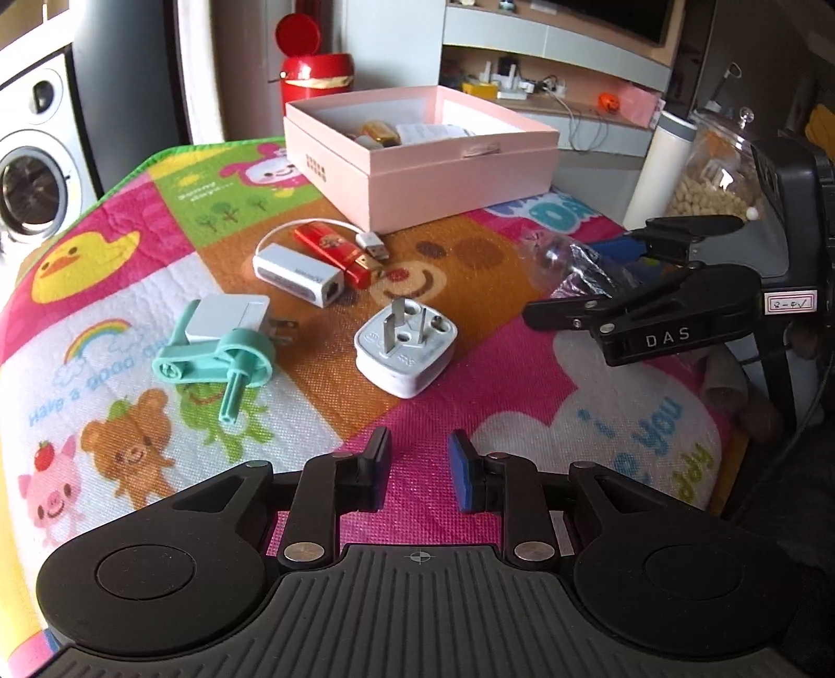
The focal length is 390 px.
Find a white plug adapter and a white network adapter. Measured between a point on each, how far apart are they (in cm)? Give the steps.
White plug adapter: pixel (405, 347), depth ≈ 18.2 cm
White network adapter: pixel (298, 274), depth ≈ 22.0 cm
Offset in the image plane ≈ 7.7 cm
Depth offset = 22.0 - 18.2 = 3.8 cm
Distance = √(offset in the image plane² + depth offset²) = √(7.7² + 3.8²) = 8.6 cm
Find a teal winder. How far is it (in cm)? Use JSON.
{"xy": [204, 352], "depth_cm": 16.9}
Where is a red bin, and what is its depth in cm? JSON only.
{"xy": [313, 68], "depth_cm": 97.0}
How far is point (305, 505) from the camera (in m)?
0.075
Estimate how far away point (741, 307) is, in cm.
12.5
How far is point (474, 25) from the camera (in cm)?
134.2
